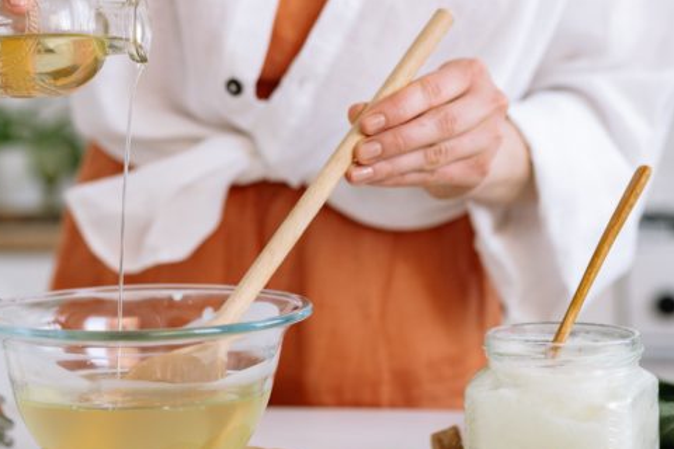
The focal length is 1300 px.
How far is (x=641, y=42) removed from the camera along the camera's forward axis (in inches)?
51.0

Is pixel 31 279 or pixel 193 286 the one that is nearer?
pixel 193 286

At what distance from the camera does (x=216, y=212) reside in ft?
4.16

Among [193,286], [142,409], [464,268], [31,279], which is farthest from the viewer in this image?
[31,279]

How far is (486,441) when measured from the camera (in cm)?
81

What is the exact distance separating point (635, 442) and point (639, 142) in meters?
0.52

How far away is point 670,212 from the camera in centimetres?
285

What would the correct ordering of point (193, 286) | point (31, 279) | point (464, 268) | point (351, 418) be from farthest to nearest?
point (31, 279) > point (464, 268) > point (351, 418) > point (193, 286)

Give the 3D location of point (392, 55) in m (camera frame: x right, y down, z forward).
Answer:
(0.05, -0.16, 1.24)

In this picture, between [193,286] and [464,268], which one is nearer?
[193,286]

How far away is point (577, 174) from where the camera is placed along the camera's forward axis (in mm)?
1190

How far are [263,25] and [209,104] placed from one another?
3.8 inches

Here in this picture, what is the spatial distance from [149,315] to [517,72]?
53cm

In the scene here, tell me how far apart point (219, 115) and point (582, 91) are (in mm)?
355

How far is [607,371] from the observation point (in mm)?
785

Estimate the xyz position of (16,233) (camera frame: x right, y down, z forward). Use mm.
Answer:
(-621, 18, 2488)

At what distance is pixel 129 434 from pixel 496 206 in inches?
22.2

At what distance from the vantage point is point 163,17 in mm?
1286

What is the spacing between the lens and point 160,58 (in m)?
1.29

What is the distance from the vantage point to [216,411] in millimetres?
784

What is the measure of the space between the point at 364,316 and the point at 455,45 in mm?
281

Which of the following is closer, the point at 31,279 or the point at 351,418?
the point at 351,418

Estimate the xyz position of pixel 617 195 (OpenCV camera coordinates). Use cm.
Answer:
(26, -3, 123)
